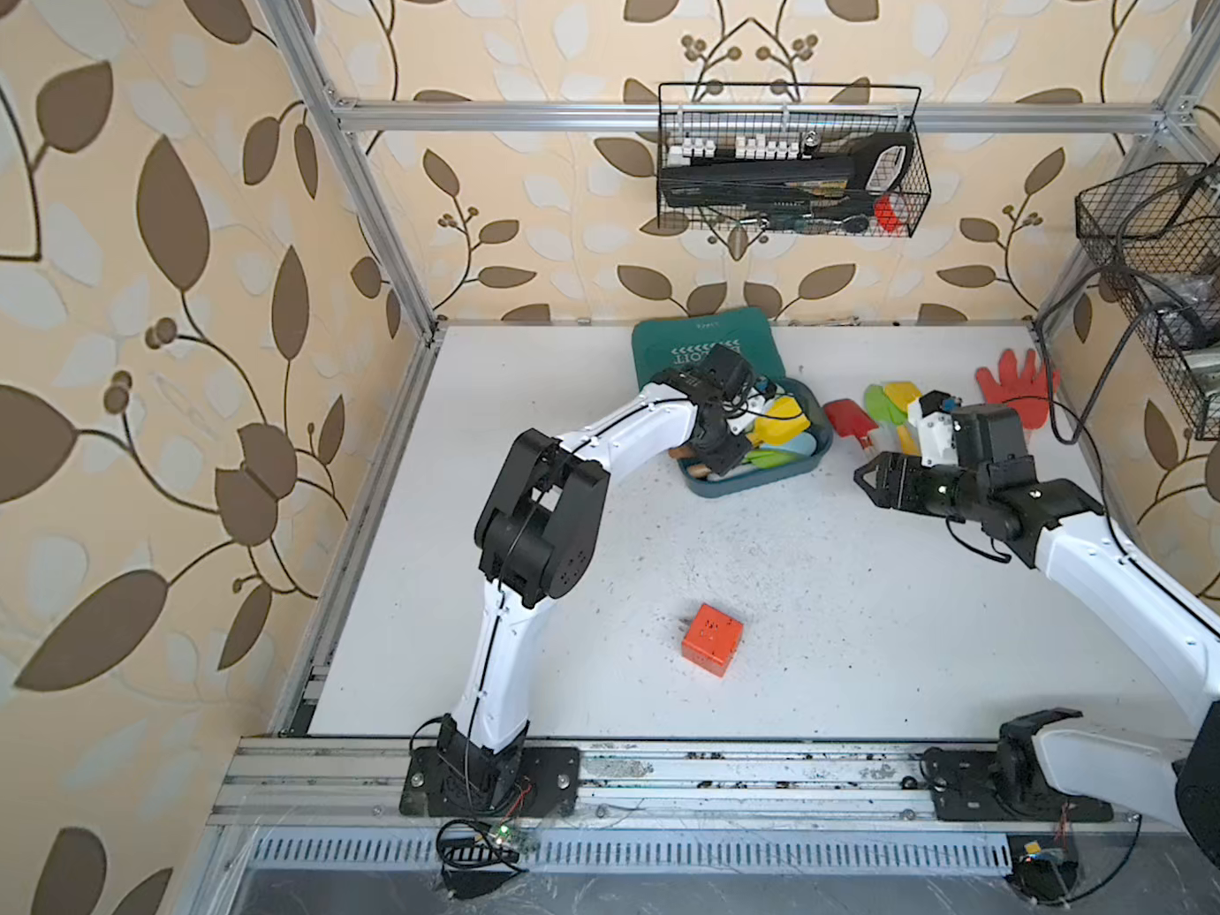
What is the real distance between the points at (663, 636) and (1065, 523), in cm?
51.9
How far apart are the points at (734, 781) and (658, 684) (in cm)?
14.4
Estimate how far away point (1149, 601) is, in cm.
49.4
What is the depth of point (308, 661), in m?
0.90
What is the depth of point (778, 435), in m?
1.04
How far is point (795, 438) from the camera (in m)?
1.04
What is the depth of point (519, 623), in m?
0.59
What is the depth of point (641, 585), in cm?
91.7
